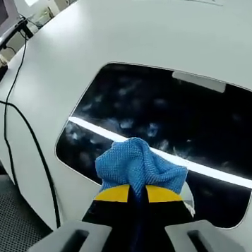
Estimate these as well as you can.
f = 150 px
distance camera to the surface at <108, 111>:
7 inches
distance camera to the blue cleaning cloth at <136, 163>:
4 inches
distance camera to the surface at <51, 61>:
12 inches
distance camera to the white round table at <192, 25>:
9 inches
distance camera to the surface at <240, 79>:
6 inches
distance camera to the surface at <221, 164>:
5 inches
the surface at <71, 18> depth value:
17 inches
